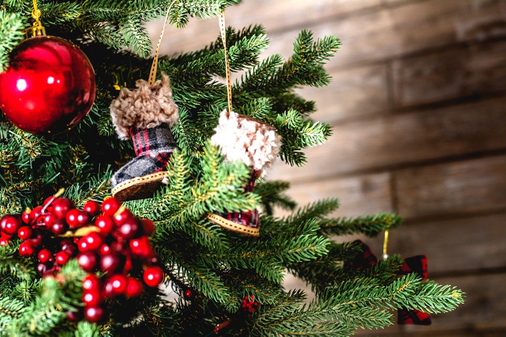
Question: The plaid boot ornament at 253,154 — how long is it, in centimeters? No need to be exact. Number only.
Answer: 9

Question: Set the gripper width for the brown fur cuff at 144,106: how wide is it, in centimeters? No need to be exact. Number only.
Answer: 5

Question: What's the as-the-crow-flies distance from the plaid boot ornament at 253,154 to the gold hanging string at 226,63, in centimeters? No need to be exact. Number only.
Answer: 8

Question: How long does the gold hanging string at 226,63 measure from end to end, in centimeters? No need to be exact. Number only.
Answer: 8

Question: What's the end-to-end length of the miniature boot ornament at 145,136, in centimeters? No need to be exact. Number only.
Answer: 10

